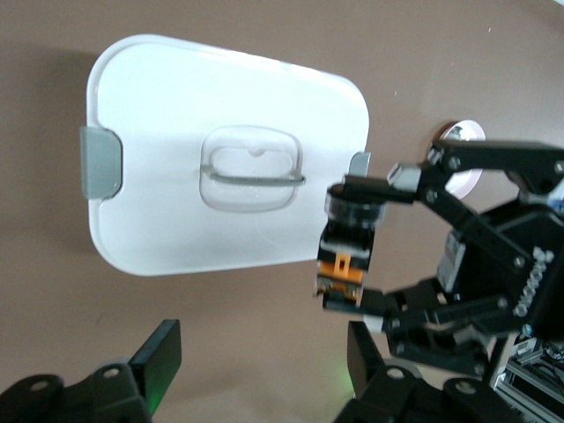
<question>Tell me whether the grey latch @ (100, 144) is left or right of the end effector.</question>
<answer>left</answer>
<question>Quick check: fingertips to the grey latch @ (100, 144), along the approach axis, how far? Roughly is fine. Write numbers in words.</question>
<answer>fifteen centimetres</answer>
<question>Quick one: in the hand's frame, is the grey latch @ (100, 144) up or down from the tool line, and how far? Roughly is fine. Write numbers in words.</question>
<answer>up by eleven centimetres</answer>
